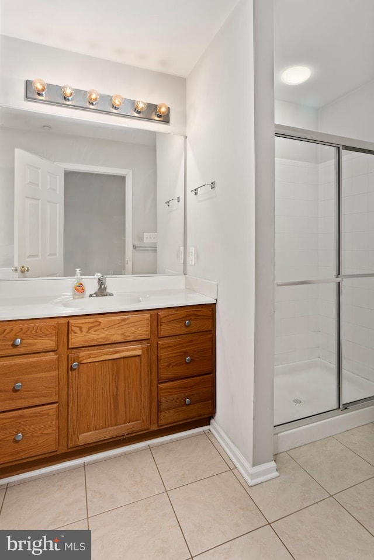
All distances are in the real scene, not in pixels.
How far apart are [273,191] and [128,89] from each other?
4.66 ft

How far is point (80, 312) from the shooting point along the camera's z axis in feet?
5.18

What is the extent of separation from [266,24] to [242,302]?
1363 mm

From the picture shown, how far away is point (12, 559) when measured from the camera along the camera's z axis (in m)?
1.14

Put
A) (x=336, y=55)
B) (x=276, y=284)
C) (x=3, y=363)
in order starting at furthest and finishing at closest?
(x=336, y=55), (x=276, y=284), (x=3, y=363)

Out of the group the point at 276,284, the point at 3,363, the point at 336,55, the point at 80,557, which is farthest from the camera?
the point at 336,55

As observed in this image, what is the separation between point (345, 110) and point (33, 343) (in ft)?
9.46

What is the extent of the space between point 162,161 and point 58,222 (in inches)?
35.0

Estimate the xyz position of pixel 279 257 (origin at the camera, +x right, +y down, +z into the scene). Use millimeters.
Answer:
(696, -168, 2270)

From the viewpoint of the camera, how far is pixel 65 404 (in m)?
1.58

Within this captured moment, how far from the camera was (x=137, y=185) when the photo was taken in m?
2.23

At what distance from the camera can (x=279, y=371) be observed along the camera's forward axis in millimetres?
2510

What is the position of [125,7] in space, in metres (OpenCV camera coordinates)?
(-0.34, -1.50, 1.65)

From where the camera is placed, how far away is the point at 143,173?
224 centimetres

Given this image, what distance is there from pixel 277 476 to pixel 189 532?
1.80ft

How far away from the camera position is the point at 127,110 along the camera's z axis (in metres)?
2.14

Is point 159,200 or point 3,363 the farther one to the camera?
point 159,200

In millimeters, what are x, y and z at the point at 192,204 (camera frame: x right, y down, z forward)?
(41, -565, 2232)

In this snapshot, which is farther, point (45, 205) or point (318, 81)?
point (318, 81)

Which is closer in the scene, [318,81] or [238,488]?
[238,488]

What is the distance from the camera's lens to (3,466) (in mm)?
1508

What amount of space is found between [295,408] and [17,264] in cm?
208

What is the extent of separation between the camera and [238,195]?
160 centimetres
